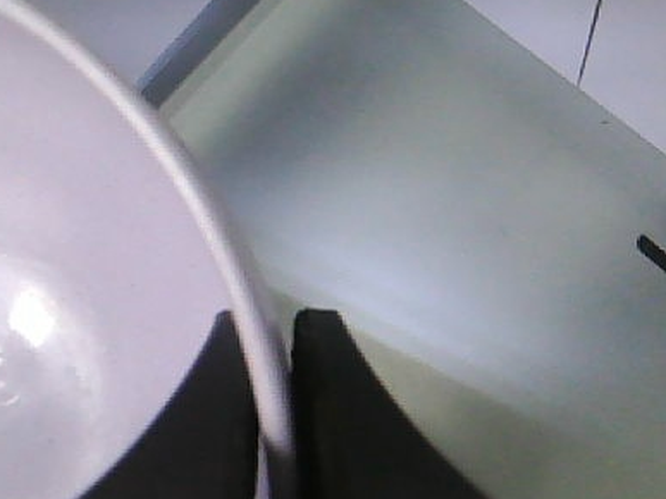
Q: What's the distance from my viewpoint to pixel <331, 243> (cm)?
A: 114.1
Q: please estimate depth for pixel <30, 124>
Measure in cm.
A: 13.4
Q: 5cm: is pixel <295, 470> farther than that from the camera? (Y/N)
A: Y
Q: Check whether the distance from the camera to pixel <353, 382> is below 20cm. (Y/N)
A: Y
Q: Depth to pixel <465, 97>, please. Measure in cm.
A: 114.1
